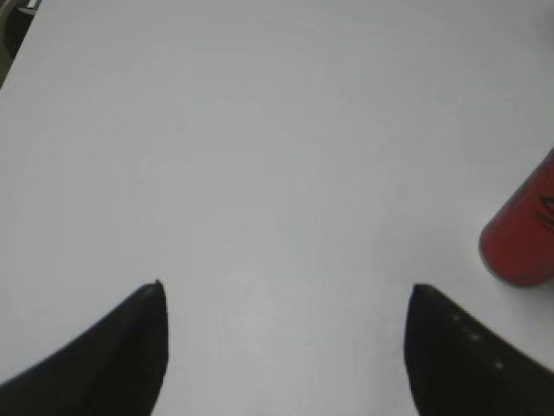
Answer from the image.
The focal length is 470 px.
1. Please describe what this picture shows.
The picture shows a mostly empty white surface with a red cylindrical object partly visible at the right edge, a dark object in the upper left corner, and two dark gripper fingers at the bottom.
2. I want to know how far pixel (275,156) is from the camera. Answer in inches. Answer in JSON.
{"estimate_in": 14.9}
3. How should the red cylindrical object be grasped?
It should be gripped gently around its curved sides, with one finger on each side.
